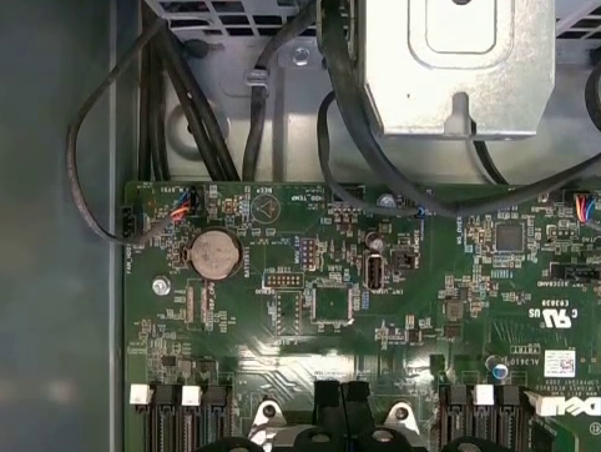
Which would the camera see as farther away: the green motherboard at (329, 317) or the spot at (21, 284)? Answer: Probably the green motherboard at (329, 317).
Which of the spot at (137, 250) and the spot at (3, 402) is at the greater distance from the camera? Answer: The spot at (137, 250) is further.
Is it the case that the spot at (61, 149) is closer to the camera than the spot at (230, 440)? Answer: No
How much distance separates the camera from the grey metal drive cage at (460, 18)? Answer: Roughly 122 mm.
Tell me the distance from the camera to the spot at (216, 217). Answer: Depth: 210 mm.
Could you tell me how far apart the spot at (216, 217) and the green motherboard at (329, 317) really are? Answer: About 63 mm apart.
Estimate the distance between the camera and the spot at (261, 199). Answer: That's 208 mm.
